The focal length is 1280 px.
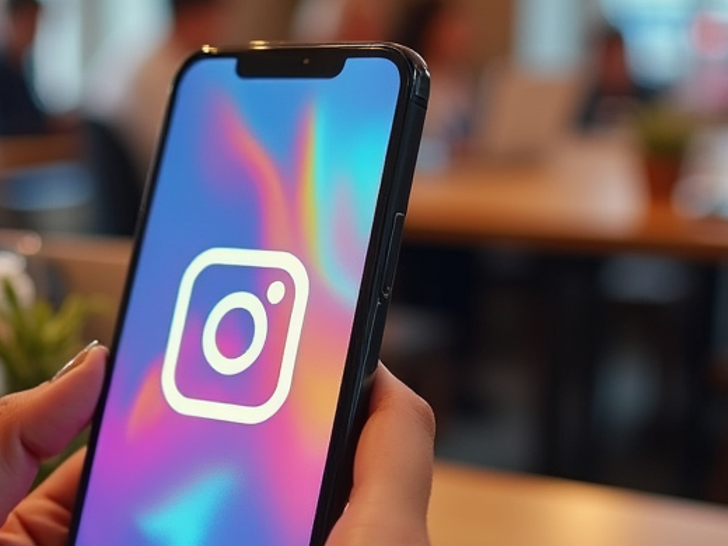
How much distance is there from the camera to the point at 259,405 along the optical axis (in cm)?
62

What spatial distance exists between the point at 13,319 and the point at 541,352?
8.45ft

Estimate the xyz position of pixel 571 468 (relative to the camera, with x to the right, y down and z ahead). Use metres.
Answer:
(0.53, 0.50, 3.30)

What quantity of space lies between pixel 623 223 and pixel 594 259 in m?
0.59

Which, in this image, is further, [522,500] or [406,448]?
[522,500]

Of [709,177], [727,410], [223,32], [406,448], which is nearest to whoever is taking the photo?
[406,448]

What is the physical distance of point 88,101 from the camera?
203 inches

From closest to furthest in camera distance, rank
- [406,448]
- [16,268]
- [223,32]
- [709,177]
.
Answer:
[406,448] → [16,268] → [709,177] → [223,32]

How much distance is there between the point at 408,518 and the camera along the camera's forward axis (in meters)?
0.51

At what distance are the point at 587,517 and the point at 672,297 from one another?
10.3 ft

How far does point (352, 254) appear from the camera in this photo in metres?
0.62

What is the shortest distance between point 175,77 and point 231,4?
663 cm

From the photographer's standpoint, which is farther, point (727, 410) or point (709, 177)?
point (727, 410)

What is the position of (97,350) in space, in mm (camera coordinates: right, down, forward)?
(-133, 39, 630)

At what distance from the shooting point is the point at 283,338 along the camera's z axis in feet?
2.06

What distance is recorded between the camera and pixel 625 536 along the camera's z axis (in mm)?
1067

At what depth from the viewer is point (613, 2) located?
733cm

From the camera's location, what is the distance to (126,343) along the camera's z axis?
673 mm

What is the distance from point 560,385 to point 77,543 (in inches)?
106

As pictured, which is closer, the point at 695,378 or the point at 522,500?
the point at 522,500

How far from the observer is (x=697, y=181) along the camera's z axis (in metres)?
3.43

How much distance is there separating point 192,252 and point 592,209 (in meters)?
2.29

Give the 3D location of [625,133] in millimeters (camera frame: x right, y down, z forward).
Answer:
(1002, -534, 5051)
